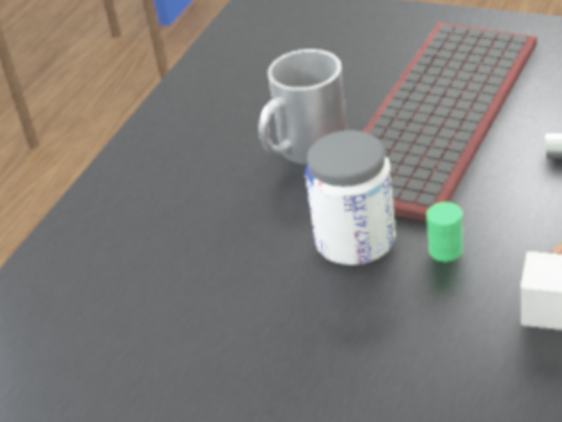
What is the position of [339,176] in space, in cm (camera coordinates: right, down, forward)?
(5.5, -3.2, 106.5)

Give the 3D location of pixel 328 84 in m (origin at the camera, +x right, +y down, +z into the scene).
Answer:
(0.051, -0.135, 1.215)

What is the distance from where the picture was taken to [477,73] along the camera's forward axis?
1.342m

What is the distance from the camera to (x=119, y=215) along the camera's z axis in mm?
1244

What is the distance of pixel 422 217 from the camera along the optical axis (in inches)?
45.93

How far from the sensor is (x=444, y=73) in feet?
4.419

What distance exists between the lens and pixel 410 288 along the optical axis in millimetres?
1099

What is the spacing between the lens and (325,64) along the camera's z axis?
1.269 m

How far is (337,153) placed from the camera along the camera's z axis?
1.091m

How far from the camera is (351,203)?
1.078 metres

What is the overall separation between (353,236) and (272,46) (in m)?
0.444

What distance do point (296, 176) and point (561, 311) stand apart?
14.09 inches

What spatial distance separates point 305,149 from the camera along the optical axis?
1.259m

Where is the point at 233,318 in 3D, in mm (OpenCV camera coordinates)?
(-45, 102, 1099)
